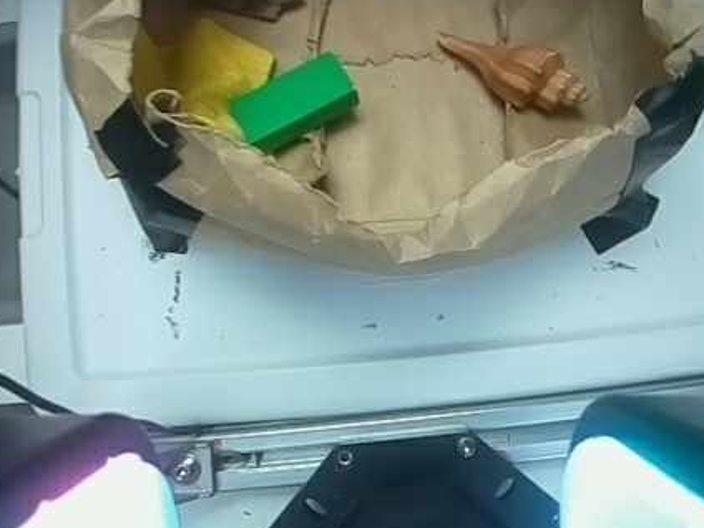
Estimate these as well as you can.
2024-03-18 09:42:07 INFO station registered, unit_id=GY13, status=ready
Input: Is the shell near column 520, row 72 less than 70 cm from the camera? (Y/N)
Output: Y
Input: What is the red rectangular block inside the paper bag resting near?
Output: The block is green, not red; it's by a yellow item.
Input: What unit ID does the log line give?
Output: The unit ID in the log line is GY13.
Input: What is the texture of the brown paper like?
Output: Crumpled and creased, with ragged edges
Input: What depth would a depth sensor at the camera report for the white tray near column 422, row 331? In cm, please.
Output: 29.2
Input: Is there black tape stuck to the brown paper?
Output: Yes, on both sides.
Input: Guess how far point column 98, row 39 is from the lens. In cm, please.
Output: 18.6
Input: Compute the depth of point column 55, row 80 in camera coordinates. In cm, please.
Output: 30.7
